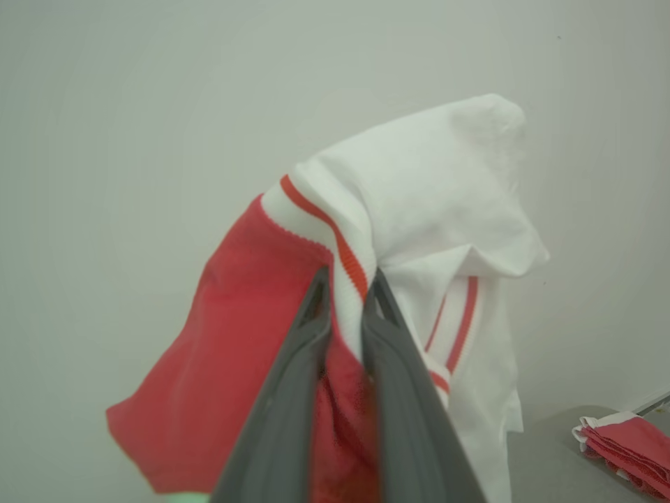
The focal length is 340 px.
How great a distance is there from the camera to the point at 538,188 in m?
0.59

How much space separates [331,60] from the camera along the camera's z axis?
1.369 feet

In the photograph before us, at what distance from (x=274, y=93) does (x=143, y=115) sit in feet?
0.47

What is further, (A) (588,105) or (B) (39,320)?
(A) (588,105)

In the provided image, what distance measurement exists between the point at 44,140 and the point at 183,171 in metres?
0.13

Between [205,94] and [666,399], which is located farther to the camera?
[666,399]

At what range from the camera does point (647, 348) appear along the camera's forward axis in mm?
877

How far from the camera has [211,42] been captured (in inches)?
14.45

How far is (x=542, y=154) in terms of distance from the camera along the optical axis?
1.897ft

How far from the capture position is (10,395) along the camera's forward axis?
347 millimetres

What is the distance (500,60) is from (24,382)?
2.463ft

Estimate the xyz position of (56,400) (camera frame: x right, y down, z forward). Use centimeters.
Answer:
(-31.3, 16.7, 36.5)

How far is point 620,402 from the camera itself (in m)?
0.88

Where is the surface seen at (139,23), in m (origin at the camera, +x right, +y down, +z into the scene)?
(-0.195, -0.229, 0.340)

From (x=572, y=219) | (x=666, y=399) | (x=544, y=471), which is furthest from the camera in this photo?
(x=666, y=399)

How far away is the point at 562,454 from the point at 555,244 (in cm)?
36.7

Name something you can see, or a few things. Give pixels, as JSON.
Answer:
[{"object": "garment", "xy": [426, 195]}]

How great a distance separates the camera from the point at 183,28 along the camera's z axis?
1.165 ft
